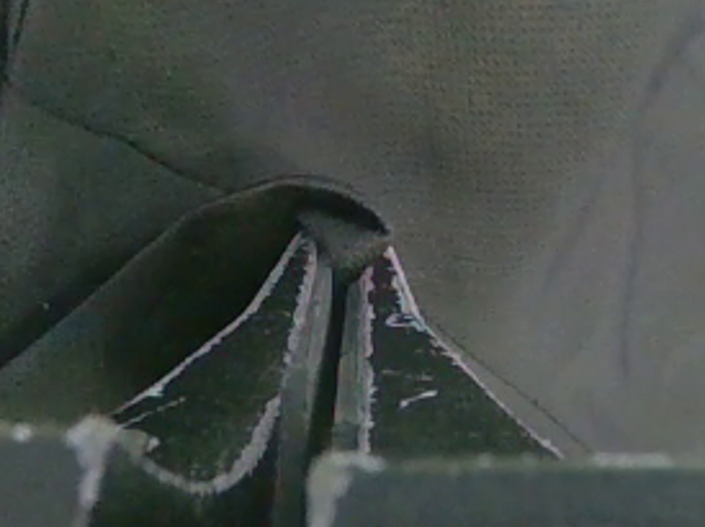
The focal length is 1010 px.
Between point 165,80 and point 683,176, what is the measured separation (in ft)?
0.39

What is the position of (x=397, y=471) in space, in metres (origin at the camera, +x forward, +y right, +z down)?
(0.034, 0.002, 0.007)

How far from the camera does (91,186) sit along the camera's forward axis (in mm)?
160

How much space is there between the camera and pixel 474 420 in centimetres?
8.4

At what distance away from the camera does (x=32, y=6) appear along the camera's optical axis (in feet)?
0.47

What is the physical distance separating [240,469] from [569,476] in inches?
1.49

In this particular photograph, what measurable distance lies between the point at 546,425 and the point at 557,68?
0.09 metres

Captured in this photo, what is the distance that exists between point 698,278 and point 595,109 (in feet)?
0.20

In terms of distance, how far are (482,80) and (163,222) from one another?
61 mm

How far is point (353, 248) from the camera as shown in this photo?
13.8 cm

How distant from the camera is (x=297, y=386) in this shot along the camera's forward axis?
92 mm

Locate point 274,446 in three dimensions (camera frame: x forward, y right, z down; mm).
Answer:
(78, -6, 14)

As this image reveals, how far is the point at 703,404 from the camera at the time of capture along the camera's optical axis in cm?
25.3

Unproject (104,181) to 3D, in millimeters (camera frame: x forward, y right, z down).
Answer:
(160, -39, -13)

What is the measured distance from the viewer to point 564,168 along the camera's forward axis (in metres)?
0.20

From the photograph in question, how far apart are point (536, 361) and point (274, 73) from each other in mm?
96

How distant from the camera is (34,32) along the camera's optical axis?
14.4cm

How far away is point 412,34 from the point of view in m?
0.17
